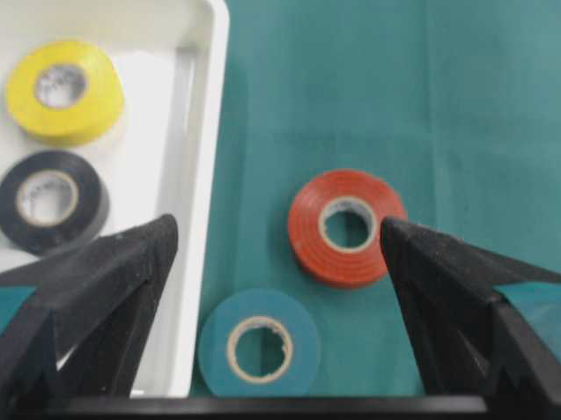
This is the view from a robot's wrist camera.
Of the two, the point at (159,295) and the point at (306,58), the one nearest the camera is the point at (159,295).
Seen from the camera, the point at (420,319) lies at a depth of 137 mm.
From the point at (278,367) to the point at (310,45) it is 228 mm.
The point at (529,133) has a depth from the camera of 387 mm.
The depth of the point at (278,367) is 328 mm.
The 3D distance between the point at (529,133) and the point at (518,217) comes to 64 mm.
